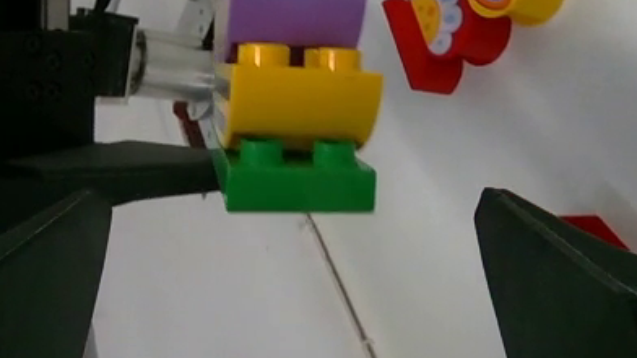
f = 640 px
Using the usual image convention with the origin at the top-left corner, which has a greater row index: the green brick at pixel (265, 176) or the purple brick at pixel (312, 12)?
the green brick
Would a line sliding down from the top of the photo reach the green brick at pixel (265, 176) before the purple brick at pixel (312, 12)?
no
